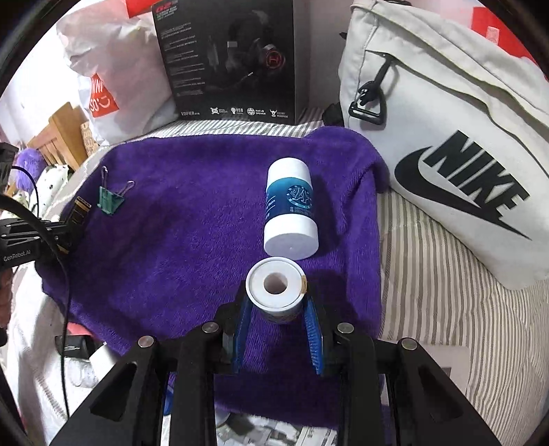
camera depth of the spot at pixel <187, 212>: 7.4 in
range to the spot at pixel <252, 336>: 4.8 in
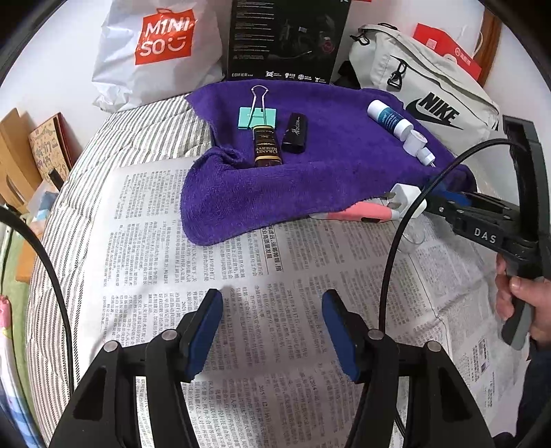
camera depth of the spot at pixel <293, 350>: 4.4 in
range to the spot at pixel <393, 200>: 6.9 in
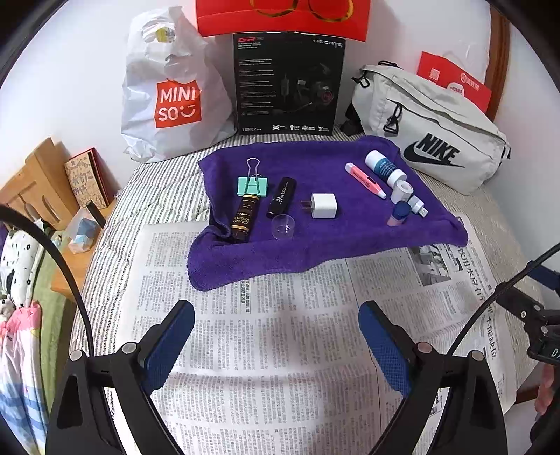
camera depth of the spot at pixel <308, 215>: 11.1 in
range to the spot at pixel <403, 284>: 8.8 in
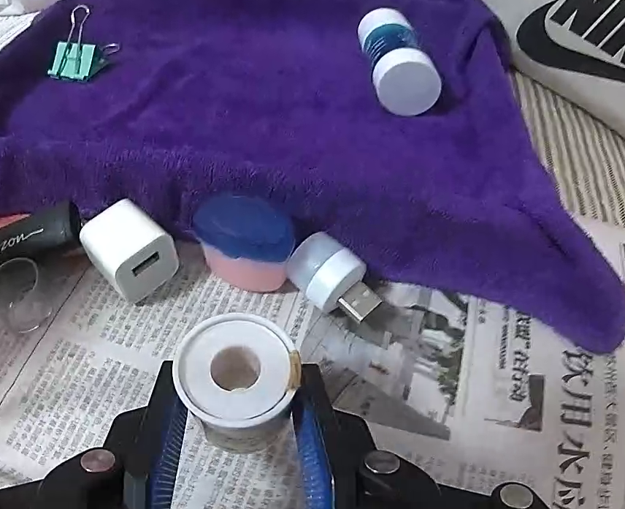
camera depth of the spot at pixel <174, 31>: 11.8 in
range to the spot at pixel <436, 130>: 9.1 in
